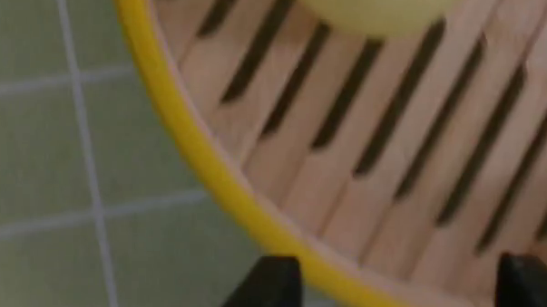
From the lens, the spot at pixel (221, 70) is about 22.2 centimeters away.
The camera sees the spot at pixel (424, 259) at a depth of 23.7 centimeters.
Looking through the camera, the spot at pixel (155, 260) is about 25.9 centimeters away.
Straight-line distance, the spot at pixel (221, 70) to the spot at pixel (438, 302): 8.5 centimeters.
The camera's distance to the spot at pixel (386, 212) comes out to 23.5 centimeters.
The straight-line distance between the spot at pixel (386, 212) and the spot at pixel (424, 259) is 1.8 centimeters.
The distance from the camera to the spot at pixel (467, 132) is 23.5 centimeters.
